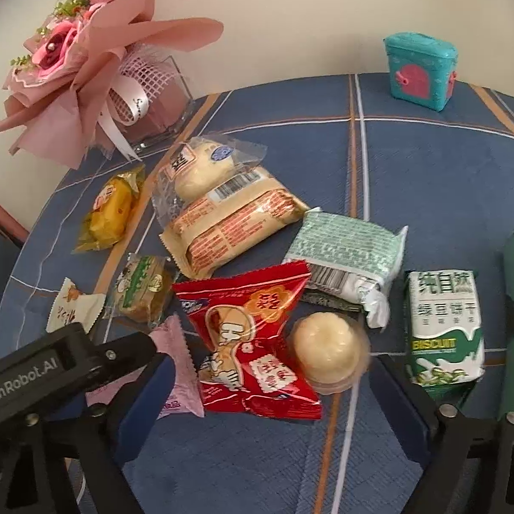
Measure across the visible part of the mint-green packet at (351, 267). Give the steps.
Actual size ≈ 6.4 cm
Edge pixels: (287, 252), (394, 278)
Apparent size = √((394 - 287)² + (278 - 252)²) = 110 px
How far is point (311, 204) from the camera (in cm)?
19.3
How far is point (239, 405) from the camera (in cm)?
13.4
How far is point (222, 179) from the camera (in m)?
0.190
